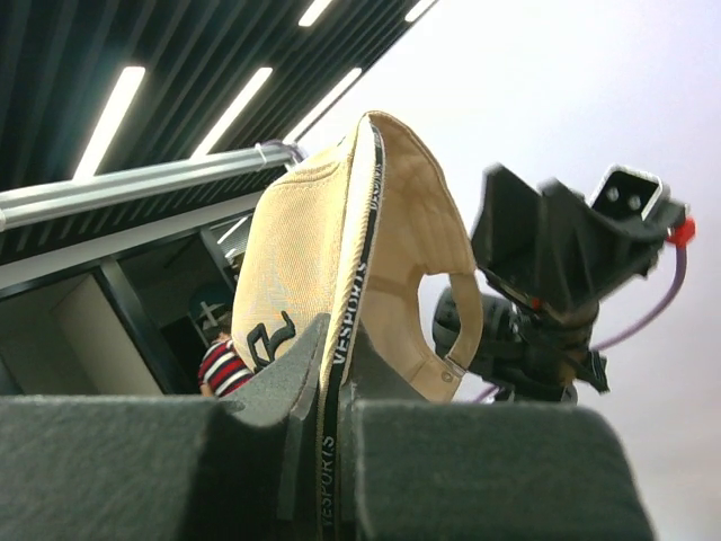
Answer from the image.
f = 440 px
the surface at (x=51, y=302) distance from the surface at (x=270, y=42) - 9.0 ft
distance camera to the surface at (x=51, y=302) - 11.6 ft
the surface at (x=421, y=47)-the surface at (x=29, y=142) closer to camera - the surface at (x=421, y=47)
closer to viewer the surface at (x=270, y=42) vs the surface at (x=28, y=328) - the surface at (x=270, y=42)
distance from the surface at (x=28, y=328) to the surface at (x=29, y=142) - 6.0 ft
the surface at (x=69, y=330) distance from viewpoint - 11.7 ft
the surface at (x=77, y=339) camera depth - 11.6 ft
